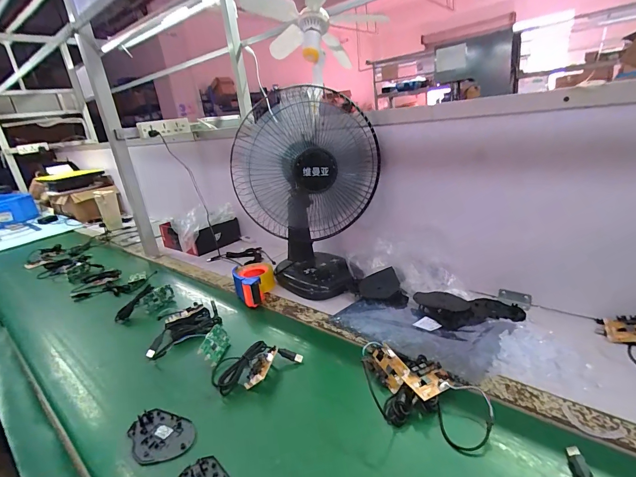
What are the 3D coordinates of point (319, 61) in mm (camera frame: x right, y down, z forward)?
(5, -526, 998)

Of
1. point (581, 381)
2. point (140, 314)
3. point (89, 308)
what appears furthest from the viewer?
point (89, 308)

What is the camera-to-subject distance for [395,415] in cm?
46.1

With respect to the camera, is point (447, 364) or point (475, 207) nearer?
point (447, 364)

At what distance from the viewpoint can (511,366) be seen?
53.2 centimetres

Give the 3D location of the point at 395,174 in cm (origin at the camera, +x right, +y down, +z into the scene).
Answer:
(18.6, -15.5, 81.1)

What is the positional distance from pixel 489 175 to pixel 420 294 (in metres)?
0.282

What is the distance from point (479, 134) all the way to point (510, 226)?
0.204 metres

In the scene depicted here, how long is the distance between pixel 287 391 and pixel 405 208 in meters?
0.509

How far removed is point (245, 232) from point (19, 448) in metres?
0.878

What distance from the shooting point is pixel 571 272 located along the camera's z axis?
2.159 ft

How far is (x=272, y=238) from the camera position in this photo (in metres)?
1.265

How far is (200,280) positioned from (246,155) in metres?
0.467

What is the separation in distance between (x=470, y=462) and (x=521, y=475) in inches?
2.09

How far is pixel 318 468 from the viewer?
419 millimetres

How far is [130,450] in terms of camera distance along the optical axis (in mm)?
473

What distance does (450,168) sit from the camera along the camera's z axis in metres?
0.723

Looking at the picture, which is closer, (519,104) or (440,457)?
(440,457)

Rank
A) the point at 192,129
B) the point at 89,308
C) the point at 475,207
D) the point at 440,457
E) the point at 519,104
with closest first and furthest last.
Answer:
1. the point at 440,457
2. the point at 519,104
3. the point at 475,207
4. the point at 89,308
5. the point at 192,129

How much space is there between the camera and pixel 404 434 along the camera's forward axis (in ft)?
1.470

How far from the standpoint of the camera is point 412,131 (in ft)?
2.445

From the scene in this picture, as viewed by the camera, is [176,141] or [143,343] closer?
[143,343]

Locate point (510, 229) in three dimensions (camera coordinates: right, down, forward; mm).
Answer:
(401, -19, 701)
